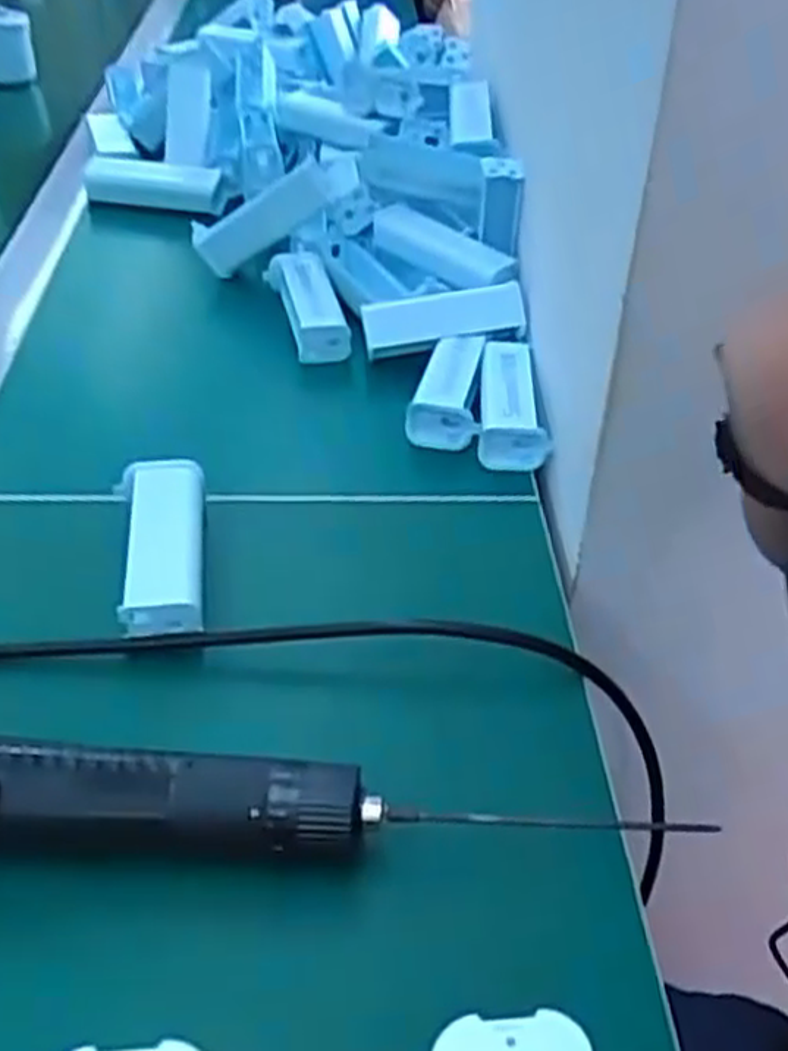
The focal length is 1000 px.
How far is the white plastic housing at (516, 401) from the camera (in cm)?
59.6
